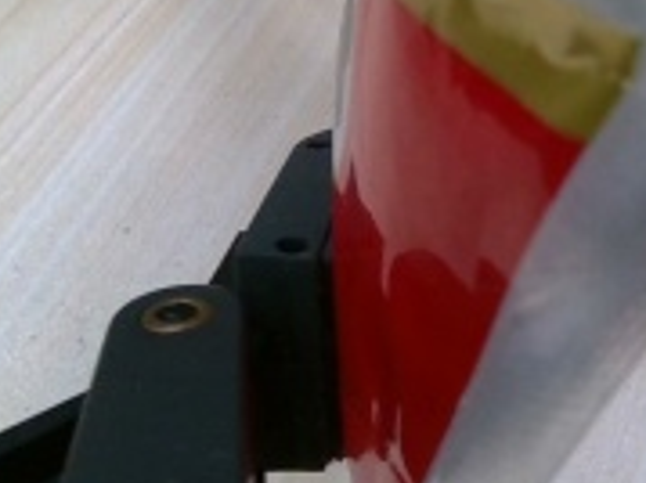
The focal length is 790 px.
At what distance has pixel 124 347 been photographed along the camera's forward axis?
0.074 meters

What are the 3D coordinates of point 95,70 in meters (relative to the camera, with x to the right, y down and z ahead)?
(-0.062, -0.049, 0.234)

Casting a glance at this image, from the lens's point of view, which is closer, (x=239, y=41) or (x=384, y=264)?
(x=384, y=264)

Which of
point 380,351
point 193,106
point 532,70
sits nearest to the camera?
point 532,70

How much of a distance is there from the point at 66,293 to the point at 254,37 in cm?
9.4

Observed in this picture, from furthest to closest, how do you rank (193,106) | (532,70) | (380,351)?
1. (193,106)
2. (380,351)
3. (532,70)

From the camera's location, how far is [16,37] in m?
0.238

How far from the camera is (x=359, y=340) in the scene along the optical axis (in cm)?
8.2

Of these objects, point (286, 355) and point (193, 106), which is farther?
point (193, 106)

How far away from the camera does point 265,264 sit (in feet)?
0.267

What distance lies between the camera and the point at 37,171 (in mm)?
216

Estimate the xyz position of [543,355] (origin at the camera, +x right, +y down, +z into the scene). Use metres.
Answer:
(0.021, 0.011, 0.073)

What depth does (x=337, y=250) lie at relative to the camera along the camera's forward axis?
8.2 cm

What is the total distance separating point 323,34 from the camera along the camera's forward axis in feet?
0.807

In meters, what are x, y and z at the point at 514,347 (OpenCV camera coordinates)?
(0.018, 0.010, 0.072)

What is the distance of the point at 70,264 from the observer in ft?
0.667

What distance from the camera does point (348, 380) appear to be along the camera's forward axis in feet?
0.279

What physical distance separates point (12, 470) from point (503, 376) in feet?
0.143

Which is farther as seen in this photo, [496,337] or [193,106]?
[193,106]

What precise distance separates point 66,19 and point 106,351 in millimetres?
193

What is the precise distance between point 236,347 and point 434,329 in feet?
0.059

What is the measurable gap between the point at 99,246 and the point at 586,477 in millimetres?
130
